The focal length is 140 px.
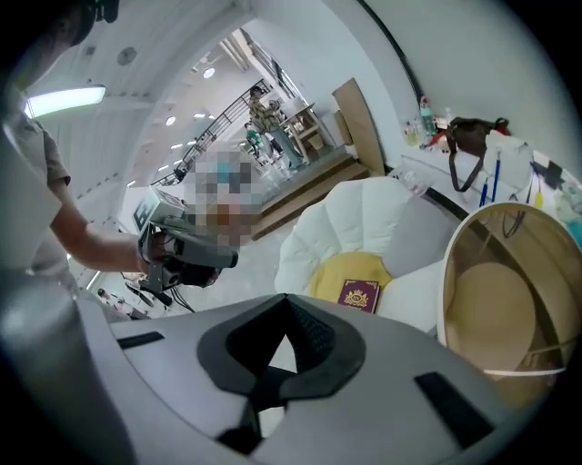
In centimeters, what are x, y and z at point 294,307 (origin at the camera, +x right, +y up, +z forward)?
(0.4, -5.9, 9.5)

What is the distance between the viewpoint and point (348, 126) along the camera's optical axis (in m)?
1.460

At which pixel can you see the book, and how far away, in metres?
(359,294), 0.486 metres

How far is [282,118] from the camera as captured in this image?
6.058 feet

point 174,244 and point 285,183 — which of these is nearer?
point 174,244

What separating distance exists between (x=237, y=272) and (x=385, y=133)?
229.0 cm

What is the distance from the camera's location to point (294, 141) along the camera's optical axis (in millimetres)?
2153

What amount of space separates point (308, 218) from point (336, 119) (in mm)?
1779

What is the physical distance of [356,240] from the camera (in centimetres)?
72.0

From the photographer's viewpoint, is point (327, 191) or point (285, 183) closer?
point (327, 191)

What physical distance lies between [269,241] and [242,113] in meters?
6.075

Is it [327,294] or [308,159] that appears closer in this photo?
[327,294]

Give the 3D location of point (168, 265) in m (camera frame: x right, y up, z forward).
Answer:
(-0.203, -0.063, 0.185)

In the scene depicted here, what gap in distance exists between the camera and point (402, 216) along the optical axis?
0.488 m

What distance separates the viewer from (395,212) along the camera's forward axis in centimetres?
51.2

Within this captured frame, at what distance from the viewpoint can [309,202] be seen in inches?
67.10

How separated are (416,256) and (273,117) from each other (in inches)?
98.19

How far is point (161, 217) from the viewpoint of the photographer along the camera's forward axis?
16.9 centimetres
